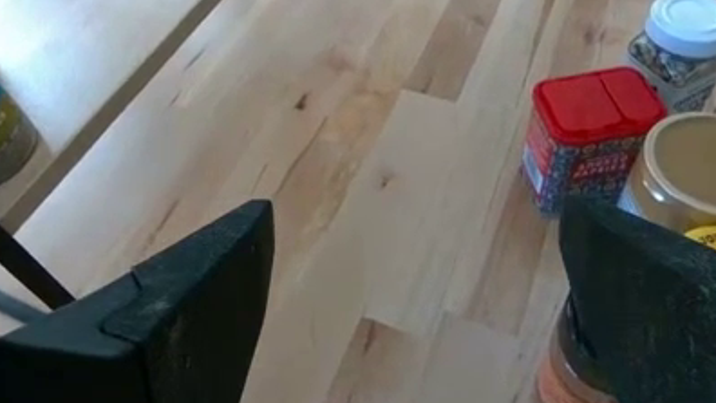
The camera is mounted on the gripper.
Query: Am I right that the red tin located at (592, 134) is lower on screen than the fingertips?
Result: No.
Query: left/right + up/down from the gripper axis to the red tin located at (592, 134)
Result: To line the gripper up with the red tin located at (592, 134) in its own frame, it should move 4.6 in to the right and 2.4 in down.
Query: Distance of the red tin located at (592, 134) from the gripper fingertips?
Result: It's 9.5 in.
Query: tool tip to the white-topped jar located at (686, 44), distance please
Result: Around 11.1 in to the white-topped jar located at (686, 44).
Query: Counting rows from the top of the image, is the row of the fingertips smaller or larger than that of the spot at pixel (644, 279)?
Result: The row number is smaller for the fingertips.
